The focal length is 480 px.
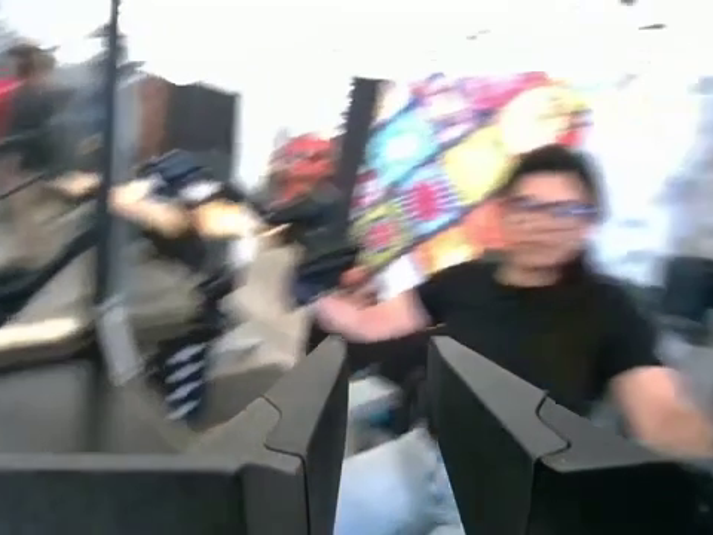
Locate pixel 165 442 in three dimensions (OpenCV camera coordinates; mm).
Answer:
(-258, 235, 638)

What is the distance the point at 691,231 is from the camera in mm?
1662

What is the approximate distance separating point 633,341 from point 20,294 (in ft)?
3.037

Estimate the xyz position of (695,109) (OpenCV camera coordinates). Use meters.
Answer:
(1.144, -0.534, 1.638)

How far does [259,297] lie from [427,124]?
1.782 m

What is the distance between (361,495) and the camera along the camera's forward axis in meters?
0.911

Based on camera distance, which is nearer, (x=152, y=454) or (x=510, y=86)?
(x=152, y=454)

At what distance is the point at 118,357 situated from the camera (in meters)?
0.807

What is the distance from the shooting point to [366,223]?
2634 millimetres

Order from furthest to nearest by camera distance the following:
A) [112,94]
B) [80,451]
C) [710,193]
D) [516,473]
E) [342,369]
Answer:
[710,193]
[112,94]
[80,451]
[342,369]
[516,473]

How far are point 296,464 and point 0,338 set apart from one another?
3.195 feet

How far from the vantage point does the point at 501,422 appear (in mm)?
68

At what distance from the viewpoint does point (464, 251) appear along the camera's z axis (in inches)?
92.24

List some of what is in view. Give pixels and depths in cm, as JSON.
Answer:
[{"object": "person", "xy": [542, 311], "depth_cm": 89.0}]

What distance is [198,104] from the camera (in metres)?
3.406

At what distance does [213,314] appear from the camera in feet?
3.352

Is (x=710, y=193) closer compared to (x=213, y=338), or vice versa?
(x=213, y=338)

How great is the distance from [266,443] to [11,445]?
2.280 feet
